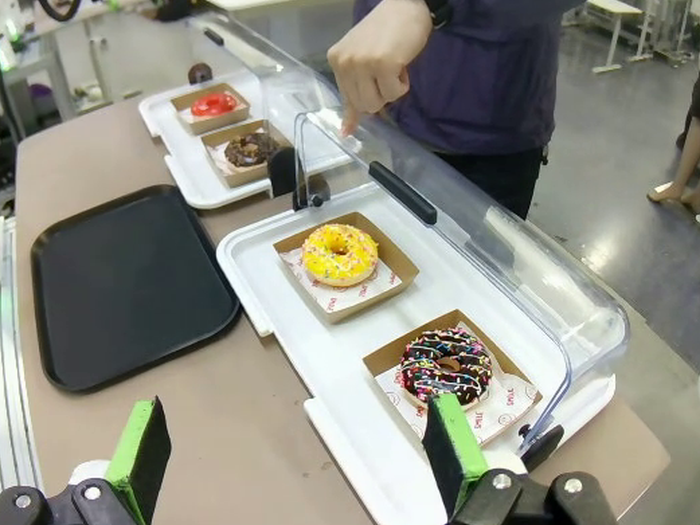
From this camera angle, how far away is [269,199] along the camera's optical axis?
733 millimetres

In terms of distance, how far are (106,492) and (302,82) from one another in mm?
650

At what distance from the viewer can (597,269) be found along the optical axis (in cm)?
171.7

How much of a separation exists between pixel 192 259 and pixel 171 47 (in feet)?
8.517

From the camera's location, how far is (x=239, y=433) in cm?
45.7

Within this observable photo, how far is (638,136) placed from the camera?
2.483 m

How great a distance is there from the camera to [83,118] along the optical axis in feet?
3.166

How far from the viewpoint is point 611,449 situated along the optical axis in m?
0.436

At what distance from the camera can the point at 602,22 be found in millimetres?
3737

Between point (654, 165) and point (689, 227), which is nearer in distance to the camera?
point (689, 227)

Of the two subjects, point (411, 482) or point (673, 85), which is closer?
point (411, 482)

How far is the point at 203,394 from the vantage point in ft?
1.598

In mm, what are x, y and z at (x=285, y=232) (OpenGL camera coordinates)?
(-88, 40, -659)

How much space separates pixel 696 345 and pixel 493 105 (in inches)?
55.61

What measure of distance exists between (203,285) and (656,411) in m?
1.398

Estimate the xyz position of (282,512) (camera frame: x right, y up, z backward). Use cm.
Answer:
(-5.9, -22.7, -39.9)

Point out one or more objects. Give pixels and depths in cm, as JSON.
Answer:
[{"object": "paper", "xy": [379, 282], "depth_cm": 59.7}]

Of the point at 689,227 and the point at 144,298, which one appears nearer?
the point at 144,298
